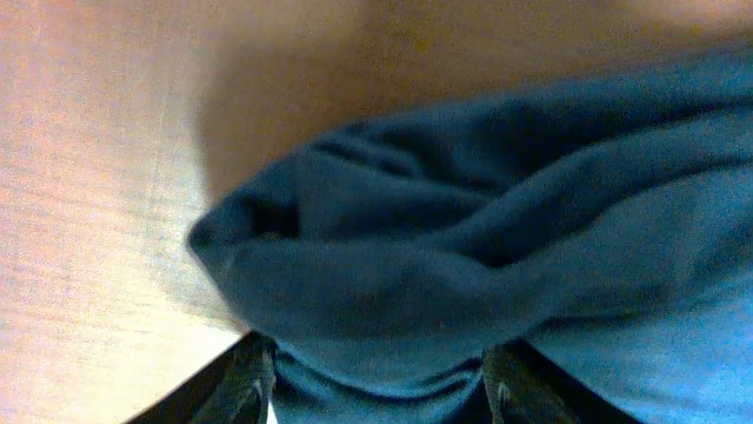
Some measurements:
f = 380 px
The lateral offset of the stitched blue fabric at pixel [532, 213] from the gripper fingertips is 4 cm to the right.
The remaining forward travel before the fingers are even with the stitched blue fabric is 1 cm.
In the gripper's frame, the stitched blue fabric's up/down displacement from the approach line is 3 cm up.
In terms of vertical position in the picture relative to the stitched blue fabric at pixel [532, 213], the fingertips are further down.
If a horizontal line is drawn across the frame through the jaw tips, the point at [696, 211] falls above it.
